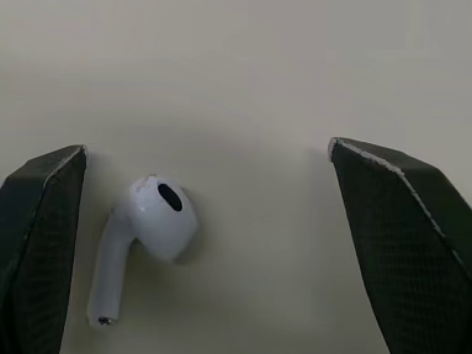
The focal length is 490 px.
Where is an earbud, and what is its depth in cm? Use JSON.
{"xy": [157, 216], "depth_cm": 9.3}
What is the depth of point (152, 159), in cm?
10.5
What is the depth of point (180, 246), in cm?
9.3
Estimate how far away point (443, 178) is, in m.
0.074
